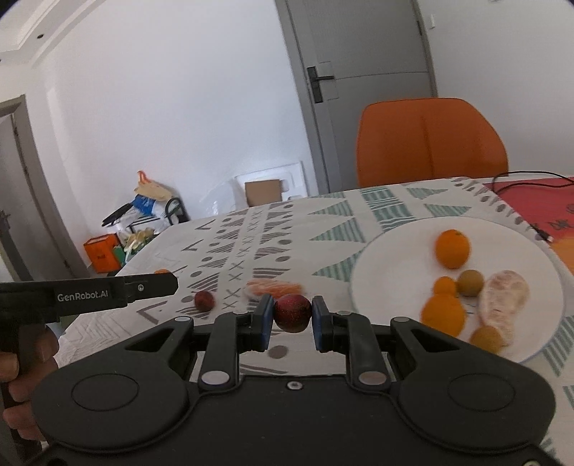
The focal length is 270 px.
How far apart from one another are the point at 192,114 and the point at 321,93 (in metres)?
0.857

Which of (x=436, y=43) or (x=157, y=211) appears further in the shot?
(x=157, y=211)

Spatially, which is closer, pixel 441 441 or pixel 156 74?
pixel 441 441

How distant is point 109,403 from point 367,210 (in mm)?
416

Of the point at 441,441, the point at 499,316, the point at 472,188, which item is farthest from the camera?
the point at 472,188

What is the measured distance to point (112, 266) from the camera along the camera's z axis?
6.713 ft

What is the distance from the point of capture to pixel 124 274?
1.390 ft

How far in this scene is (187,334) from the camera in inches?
3.13

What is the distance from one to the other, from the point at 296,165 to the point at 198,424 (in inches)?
66.90

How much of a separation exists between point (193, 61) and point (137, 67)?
0.482 meters

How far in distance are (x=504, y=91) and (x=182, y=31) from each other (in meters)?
1.870

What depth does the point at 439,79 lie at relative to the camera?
1.257 m

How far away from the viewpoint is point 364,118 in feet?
2.200

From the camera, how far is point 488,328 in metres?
0.153

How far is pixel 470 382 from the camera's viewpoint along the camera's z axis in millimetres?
47

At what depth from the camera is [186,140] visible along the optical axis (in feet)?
5.449

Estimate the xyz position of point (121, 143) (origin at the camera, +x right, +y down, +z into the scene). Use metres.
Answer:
(-1.347, -0.724, 1.678)

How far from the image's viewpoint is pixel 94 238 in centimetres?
208.2

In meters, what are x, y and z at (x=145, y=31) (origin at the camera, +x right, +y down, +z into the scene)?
(-1.069, -1.472, 1.264)

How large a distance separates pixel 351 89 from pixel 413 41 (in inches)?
21.52

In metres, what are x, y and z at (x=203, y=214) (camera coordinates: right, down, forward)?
(-0.682, -0.165, 1.912)

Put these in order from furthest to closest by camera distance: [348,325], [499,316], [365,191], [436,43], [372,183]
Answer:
[436,43]
[372,183]
[365,191]
[499,316]
[348,325]

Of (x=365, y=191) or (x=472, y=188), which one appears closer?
(x=472, y=188)
